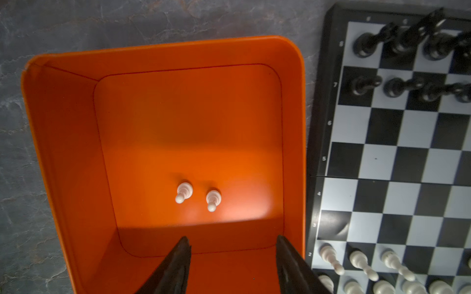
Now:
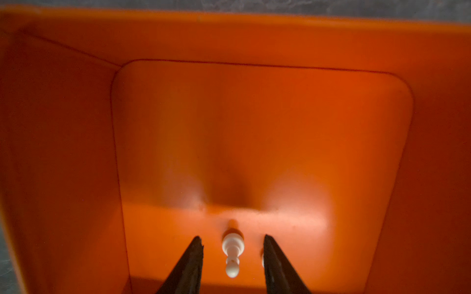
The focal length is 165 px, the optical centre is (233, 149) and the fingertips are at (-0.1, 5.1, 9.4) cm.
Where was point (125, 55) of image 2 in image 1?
[101, 73]
